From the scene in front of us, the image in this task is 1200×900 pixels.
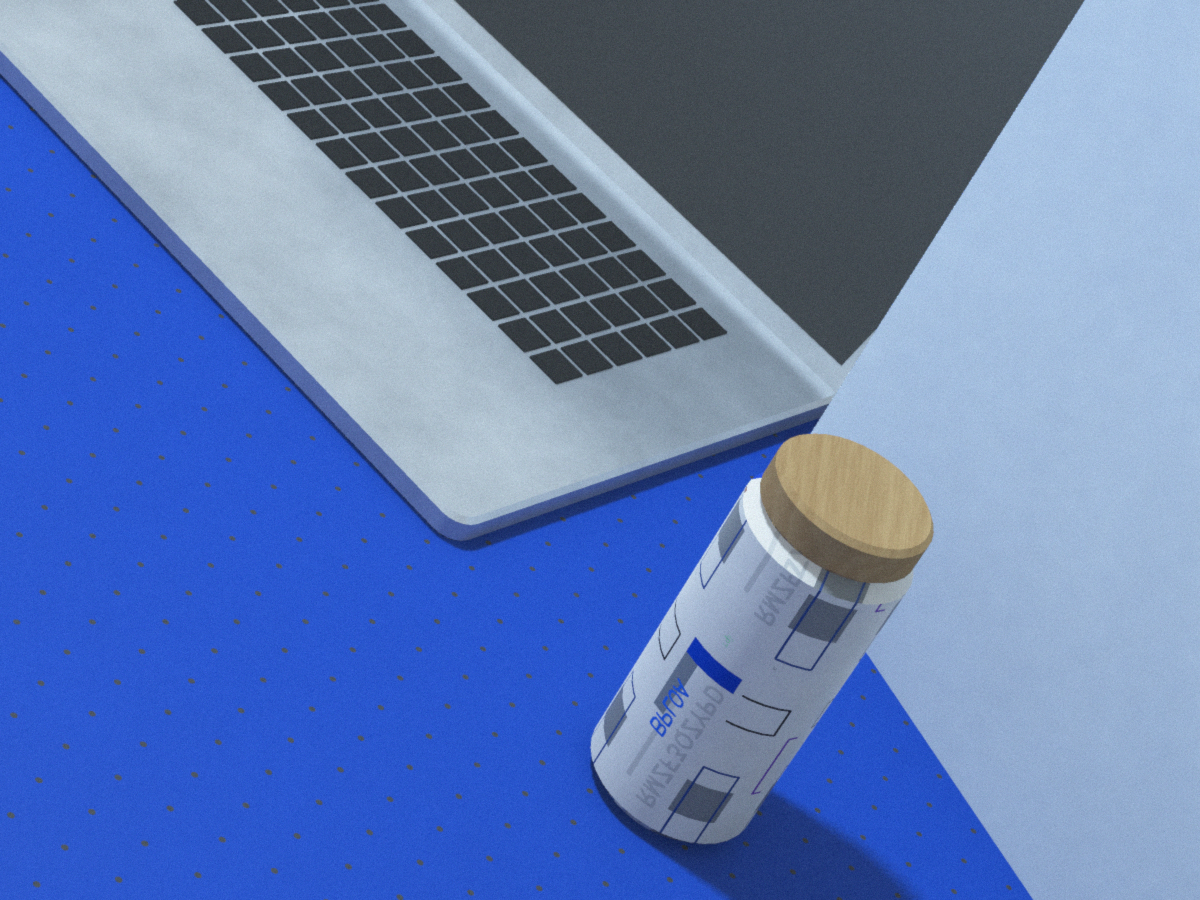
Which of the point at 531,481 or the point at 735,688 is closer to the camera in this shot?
the point at 735,688

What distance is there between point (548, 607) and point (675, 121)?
300mm

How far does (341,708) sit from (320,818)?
2.08 inches

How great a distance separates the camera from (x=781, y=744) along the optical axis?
973 millimetres

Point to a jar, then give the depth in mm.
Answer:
(761,638), 944 mm

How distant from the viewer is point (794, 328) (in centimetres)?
125.2

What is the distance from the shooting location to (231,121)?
3.917 ft

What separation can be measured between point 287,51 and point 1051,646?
42.2cm

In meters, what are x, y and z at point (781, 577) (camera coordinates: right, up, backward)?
(0.057, -0.040, -0.932)

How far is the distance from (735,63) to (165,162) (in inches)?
10.51

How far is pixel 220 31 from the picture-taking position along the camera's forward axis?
48.83 inches

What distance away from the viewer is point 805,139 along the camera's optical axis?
1266 millimetres

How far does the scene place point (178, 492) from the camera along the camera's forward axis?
1.025 metres

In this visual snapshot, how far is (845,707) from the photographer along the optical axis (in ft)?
3.608

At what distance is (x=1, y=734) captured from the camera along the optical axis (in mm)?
903

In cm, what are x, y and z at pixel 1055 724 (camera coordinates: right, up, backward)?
(16.1, -9.7, -105.4)

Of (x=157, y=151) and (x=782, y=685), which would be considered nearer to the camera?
(x=782, y=685)

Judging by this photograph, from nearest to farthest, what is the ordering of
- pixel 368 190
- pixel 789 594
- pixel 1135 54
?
pixel 789 594
pixel 1135 54
pixel 368 190
